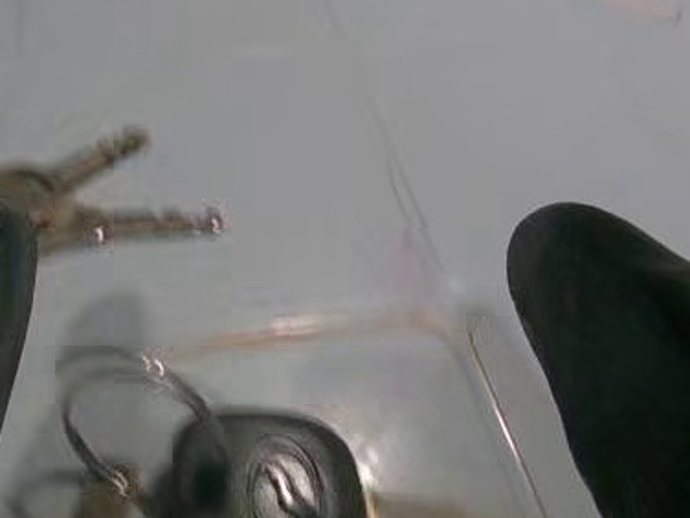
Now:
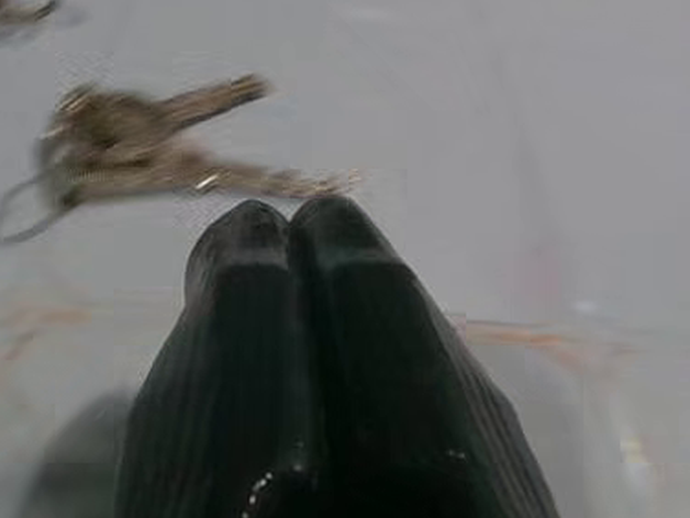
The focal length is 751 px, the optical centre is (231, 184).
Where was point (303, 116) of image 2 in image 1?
[183, 159]
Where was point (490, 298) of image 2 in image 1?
[365, 290]
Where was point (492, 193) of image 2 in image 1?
[360, 199]
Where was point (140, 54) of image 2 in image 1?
[27, 127]
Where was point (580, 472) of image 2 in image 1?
[453, 423]
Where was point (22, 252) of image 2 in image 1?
out of view
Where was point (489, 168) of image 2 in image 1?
[355, 176]
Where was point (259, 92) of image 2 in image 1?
[141, 144]
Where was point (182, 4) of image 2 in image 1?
[61, 75]
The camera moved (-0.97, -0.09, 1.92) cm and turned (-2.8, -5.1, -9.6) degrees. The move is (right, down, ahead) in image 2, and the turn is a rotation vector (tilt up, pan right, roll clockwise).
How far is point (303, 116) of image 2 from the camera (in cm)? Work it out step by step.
Match in image 1: (183, 159)
Lens distortion: small
With the camera's turn undone = (183, 159) rotated by (2.8, 5.1, 9.6) degrees = (257, 120)
Disparity in x = 257 - 303 = -46 px
Pixels from centre = 257 - 231 = 26 px
Depth = (focal length * move right - pixels from centre * move ahead) / disparity = (751 * (-0.97) - 26 * 1.92) / (-46) = (-728.47 - 49.92) / (-46) = -778.39 / (-46) = 16.9 cm
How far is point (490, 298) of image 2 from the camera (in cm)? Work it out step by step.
Match in image 1: (365, 290)
Lens distortion: small
With the camera's turn undone = (365, 290) rotated by (2.8, 5.1, 9.6) degrees = (417, 281)
Disparity in x = 417 - 490 = -73 px
Pixels from centre = 417 - 231 = 186 px
Depth = (focal length * move right - pixels from centre * move ahead) / disparity = (751 * (-0.97) - 186 * 1.92) / (-73) = (-728.47 - 357.12) / (-73) = -1085.59 / (-73) = 14.9 cm
